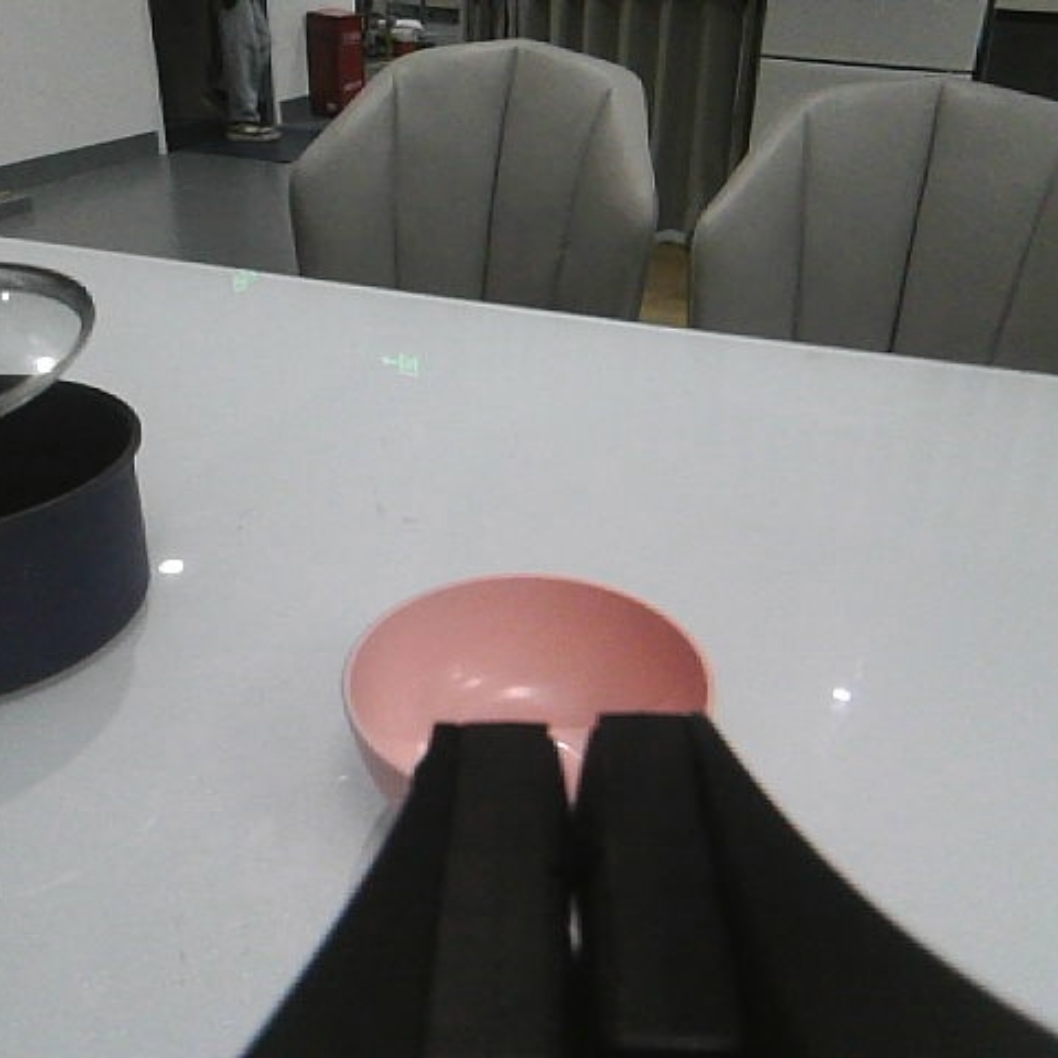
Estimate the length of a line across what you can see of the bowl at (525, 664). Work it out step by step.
Actual size ~ 13.3 cm
Edge pixels: (344, 686), (708, 686)
Size in pixels = 708 - 344 = 364 px
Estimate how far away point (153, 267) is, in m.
1.030
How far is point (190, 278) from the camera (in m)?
1.004
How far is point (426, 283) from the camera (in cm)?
136.2
